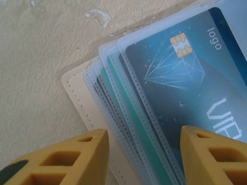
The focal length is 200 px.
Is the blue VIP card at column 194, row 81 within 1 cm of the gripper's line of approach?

No.

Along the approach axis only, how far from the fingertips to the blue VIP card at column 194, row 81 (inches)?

0.6 in along the approach axis.

